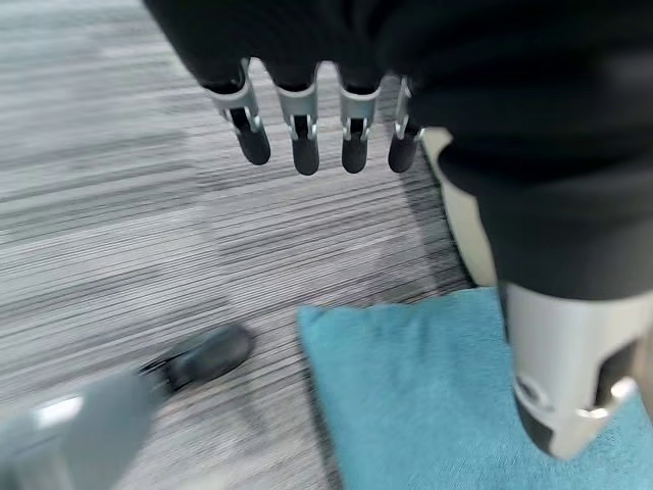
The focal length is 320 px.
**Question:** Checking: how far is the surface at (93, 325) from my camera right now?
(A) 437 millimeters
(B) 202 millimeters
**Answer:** A

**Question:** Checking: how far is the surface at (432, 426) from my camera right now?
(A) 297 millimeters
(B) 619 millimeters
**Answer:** A

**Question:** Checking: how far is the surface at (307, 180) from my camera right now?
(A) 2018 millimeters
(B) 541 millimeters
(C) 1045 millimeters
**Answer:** B

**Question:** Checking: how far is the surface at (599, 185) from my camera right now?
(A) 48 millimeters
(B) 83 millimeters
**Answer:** A

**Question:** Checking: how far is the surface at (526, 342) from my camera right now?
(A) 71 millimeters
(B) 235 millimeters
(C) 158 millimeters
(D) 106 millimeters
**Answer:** A

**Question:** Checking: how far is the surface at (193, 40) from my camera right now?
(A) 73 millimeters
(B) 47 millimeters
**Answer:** A

